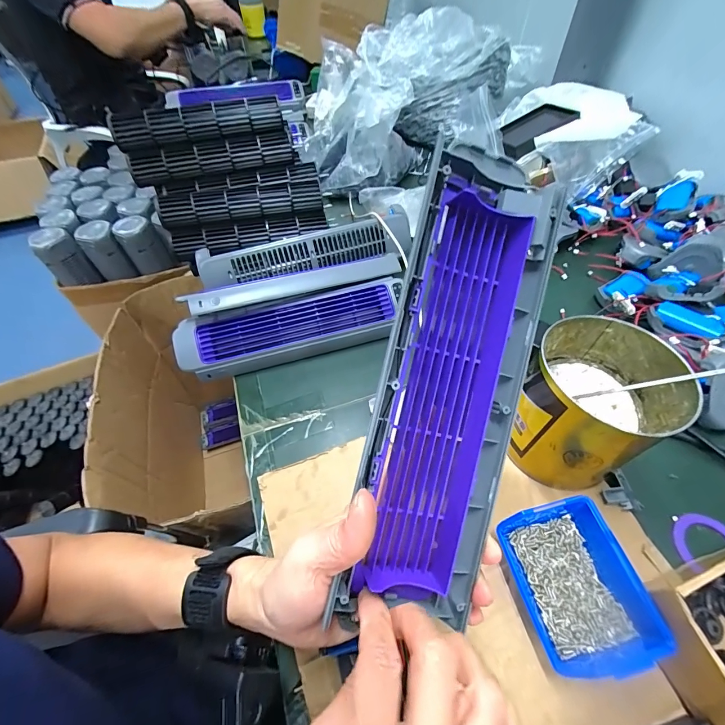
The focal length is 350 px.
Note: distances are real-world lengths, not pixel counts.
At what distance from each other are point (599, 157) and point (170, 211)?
685mm

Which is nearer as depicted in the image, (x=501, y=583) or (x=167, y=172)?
(x=501, y=583)

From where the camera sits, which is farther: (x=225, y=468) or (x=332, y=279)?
(x=225, y=468)

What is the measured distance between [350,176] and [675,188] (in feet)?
1.69

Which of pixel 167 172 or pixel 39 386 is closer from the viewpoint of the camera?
pixel 167 172

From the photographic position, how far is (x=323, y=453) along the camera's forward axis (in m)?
0.38

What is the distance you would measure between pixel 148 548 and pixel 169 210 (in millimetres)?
417

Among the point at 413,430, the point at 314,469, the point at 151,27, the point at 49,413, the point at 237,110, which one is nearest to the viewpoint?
the point at 413,430

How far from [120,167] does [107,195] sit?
14.1 cm

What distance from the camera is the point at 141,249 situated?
0.78 m

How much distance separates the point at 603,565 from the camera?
301 millimetres

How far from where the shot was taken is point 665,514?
342 millimetres

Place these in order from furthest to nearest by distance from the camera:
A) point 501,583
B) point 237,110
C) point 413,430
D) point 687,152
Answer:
point 687,152 > point 237,110 > point 501,583 > point 413,430

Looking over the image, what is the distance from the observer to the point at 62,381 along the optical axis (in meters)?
0.95

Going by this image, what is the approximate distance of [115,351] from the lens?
2.440 feet

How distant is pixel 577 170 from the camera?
1.990ft

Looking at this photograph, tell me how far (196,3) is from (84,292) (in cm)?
64.9

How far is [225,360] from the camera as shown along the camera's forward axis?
42.6 cm

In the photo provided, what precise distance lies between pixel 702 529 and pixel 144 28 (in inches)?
50.53

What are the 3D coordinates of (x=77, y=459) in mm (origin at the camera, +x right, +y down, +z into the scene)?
(-696, 237, 865)

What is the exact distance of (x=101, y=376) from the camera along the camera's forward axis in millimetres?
686

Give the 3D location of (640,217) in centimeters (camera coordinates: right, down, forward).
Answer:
(43.5, -22.6, 55.2)

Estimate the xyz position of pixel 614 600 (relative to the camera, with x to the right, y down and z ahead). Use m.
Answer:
(0.203, 0.193, 0.286)
